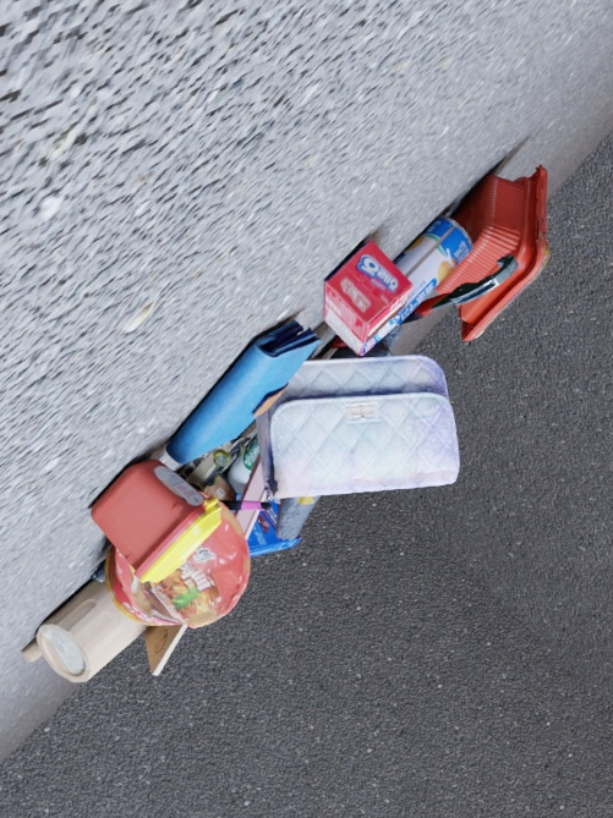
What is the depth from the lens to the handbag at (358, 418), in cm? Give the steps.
Edges: (258, 427), (456, 427)
Physical size parallel to the image plane ≈ 19.7 cm
Size in the image = 456 - 258 = 198 px
Focal length ≈ 1120 px
Depth = focal length * physical size / size in the image = 1120 * 19.7 / 198 = 111.4 cm
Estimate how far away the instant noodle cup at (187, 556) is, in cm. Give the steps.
Edges: (117, 604), (243, 537)
Physical size parallel to the image plane ≈ 14.4 cm
Size in the image = sqrt((243 - 117)^2 + (604 - 537)^2) = 143 px
Depth = focal length * physical size / size in the image = 1120 * 14.4 / 143 = 112.8 cm
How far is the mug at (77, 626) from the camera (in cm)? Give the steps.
Edges: (26, 660), (108, 589)
Physical size parallel to the image plane ≈ 12.2 cm
Size in the image = sqrt((108 - 26)^2 + (660 - 589)^2) = 108 px
Depth = focal length * physical size / size in the image = 1120 * 12.2 / 108 = 126.5 cm
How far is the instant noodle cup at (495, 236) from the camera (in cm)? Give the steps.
Edges: (498, 175), (466, 341)
Physical size parallel to the image plane ≈ 20.0 cm
Size in the image = sqrt((498 - 466)^2 + (341 - 175)^2) = 169 px
Depth = focal length * physical size / size in the image = 1120 * 20.0 / 169 = 132.5 cm
